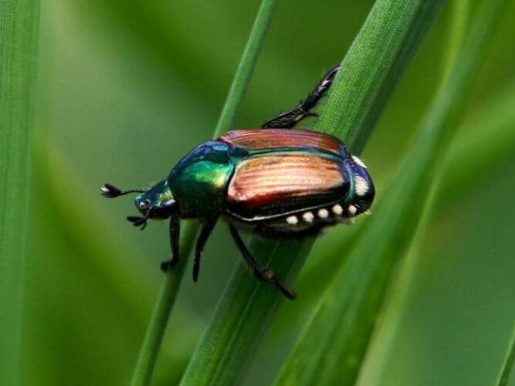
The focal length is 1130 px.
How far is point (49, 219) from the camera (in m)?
0.065
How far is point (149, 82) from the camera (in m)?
0.073
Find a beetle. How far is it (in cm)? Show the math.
Location: (260, 185)
Edge pixels: (130, 216), (362, 162)
Span in the image = √((362 - 130)² + (216 - 162)²) = 238 px
Actual span ≈ 1.1 cm
Distance from the camera = focal length × actual span / span in the image = 1130 × 1.1 / 238 = 5.2 cm
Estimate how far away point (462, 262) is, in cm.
6.6
